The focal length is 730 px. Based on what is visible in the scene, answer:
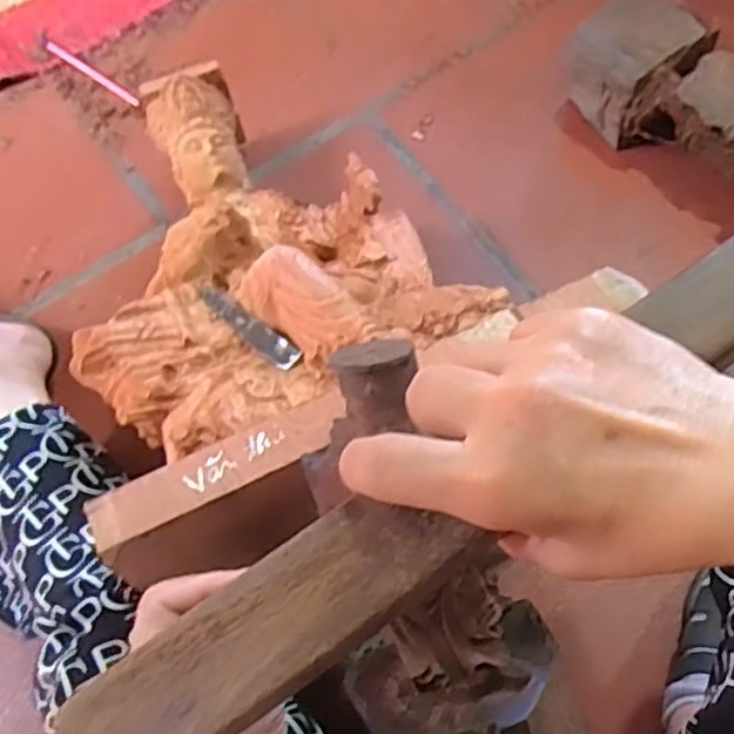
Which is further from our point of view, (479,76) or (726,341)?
(479,76)

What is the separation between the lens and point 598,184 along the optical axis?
0.843 m

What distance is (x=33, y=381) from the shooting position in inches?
29.72

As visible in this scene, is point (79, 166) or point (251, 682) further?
point (79, 166)

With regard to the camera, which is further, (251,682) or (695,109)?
(695,109)

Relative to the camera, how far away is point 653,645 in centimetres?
59.6

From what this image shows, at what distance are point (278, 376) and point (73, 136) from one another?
543 millimetres

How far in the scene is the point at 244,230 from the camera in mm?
695

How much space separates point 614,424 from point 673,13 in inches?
29.30

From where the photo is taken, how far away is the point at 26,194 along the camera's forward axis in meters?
0.940

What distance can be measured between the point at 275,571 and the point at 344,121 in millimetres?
782

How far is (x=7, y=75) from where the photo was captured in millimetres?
1010

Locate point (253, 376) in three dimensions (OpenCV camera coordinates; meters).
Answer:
(-0.083, 0.012, 0.588)

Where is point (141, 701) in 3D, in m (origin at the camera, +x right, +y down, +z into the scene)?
(-0.072, 0.110, 0.235)

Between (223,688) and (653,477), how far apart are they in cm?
15.0

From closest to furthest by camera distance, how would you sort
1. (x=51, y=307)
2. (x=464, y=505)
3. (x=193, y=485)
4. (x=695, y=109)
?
(x=464, y=505), (x=193, y=485), (x=695, y=109), (x=51, y=307)

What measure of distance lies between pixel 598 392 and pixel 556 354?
0.018 metres

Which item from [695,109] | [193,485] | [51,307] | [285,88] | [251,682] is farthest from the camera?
[285,88]

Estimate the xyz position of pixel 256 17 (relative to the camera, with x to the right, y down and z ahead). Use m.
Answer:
(-0.126, -0.425, 1.034)

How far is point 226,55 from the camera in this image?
1.007 metres

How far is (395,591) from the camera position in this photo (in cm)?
22.7

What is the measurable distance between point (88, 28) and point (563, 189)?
623mm

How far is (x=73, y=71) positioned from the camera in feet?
3.324
